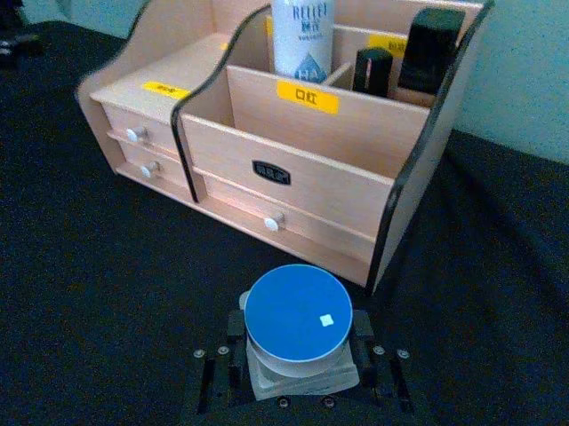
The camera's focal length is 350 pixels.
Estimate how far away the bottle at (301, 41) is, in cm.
25.3
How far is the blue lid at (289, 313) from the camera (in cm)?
14.4
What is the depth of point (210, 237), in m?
0.289
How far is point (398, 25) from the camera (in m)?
0.290
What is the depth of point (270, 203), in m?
0.263
